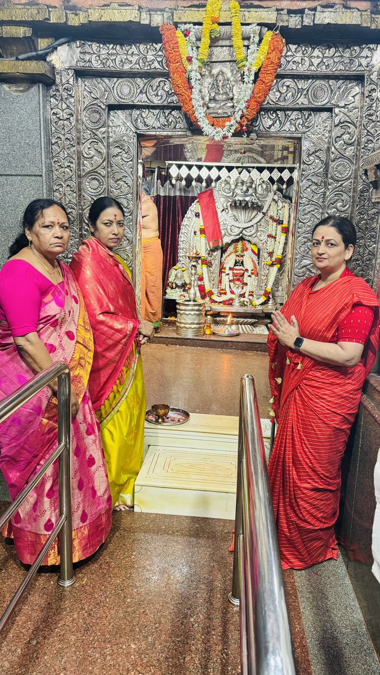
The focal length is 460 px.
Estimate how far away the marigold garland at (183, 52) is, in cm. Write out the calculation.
Opposite edges: (179, 30), (186, 70)
True span ≈ 36.6 cm
Span in the image = √((186 - 179)² + (70 - 30)²) = 41 px
Distance = focal length × true span / span in the image = 460 × 36.6 / 41 = 410.6 cm
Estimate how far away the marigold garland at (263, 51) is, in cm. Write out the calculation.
Opposite edges: (269, 30), (256, 72)
True span ≈ 38.3 cm
Span in the image = √((269 - 256)² + (72 - 30)²) = 44 px
Distance = focal length × true span / span in the image = 460 × 38.3 / 44 = 400.4 cm
